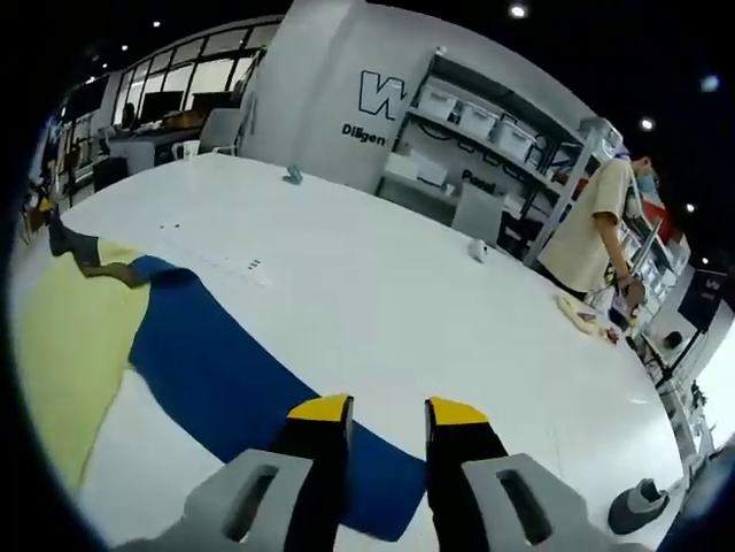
Checking: how far is point [383, 190] from the blue sleeve at [217, 357] (millimeters)?
Approx. 2253 millimetres
What's the range from the camera to the blue sleeve at [217, 357] (millimeters)?
Approx. 197 millimetres
Point [324, 143] is less than 1000 millimetres from camera, true?
No
Can you tell me whether point [292, 150] or point [219, 132] is closer to the camera?
Point [219, 132]
Which one is farther, camera-wise: point [281, 330] or point [383, 190]?
Point [383, 190]
Give the depth of point [262, 327] relative to the camera. In millimeters, please.
Approx. 252 millimetres
